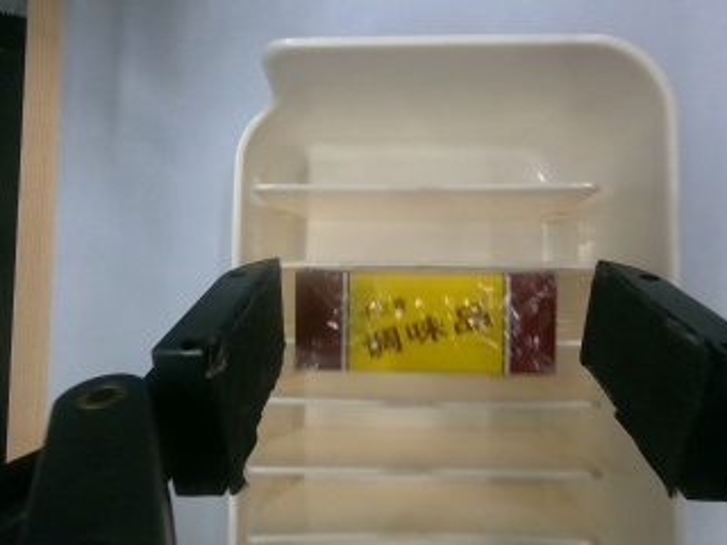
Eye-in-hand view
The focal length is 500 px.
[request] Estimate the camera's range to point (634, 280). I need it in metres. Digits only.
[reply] 0.088
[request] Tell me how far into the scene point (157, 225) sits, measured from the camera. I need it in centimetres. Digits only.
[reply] 24.7
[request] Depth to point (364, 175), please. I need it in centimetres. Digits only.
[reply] 23.5
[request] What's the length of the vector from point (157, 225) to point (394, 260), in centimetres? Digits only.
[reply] 11.7
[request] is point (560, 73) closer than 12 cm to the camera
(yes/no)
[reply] no
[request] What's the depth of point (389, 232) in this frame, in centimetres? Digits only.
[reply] 23.3
